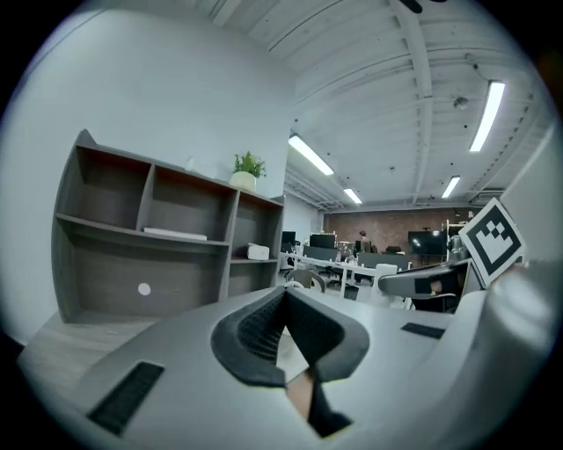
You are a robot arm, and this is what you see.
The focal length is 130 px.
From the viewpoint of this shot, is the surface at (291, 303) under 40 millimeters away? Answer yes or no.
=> no
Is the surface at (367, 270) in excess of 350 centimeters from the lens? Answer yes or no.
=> no
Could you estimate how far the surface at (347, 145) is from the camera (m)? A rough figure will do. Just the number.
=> 1.98
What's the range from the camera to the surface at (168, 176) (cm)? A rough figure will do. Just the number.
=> 36
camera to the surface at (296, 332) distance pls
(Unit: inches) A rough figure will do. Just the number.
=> 3
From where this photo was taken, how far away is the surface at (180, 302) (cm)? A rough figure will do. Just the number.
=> 41
